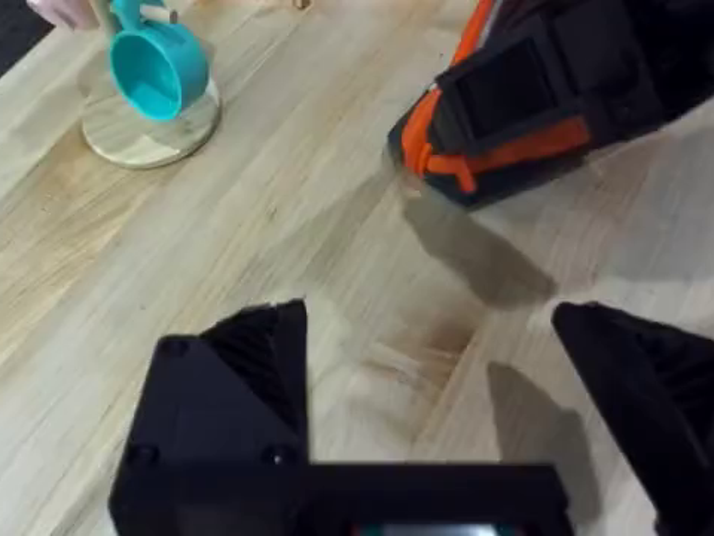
Q: Estimate the camera's range to the teal cup at (155, 70). Use centimetres.
A: 33.7 cm
Q: Estimate the camera's range to the round wooden coaster at (150, 133). Use centimetres.
A: 37.1 cm
Q: Estimate the camera's range to the point at (119, 442). Use centimetres.
A: 29.0 cm
Q: Estimate the camera's range to the point at (487, 381). Use centimetres.
A: 30.6 cm
Q: Estimate the camera's range to the point at (225, 474). Use centimetres.
A: 12.4 cm
Q: Estimate the camera's range to the point at (426, 460). Use centimetres.
A: 28.9 cm
Q: I want to know how far the point at (191, 36) is from the camera. Use centimetres.
A: 31.7 cm
